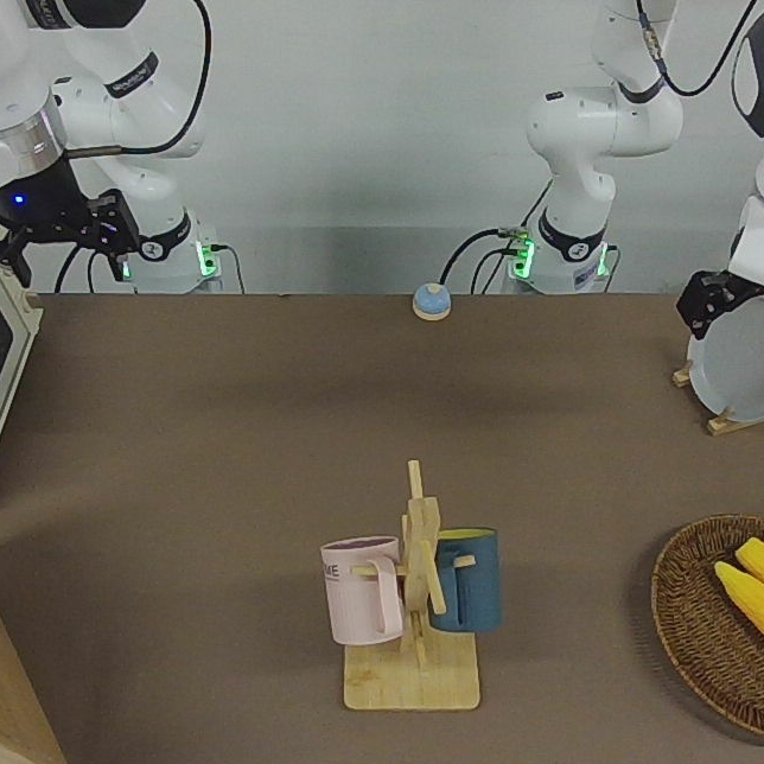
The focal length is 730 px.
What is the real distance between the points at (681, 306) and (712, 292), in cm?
5.0
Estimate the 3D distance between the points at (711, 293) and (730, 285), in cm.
2.4
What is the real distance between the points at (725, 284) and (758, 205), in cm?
11.0
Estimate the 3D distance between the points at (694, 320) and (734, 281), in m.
0.06
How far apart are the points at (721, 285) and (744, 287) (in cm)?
2.3
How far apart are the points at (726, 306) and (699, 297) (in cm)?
3.9
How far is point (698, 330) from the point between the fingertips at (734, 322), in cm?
5.6
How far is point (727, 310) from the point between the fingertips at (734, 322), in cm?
7.5
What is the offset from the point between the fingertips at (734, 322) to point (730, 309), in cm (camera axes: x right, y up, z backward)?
-3.8, 0.4, 6.6
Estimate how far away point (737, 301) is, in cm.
74.7
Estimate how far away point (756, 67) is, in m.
0.60
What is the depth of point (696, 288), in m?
0.74
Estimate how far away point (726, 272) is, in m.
0.74
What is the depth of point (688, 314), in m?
0.77
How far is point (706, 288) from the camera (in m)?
0.73
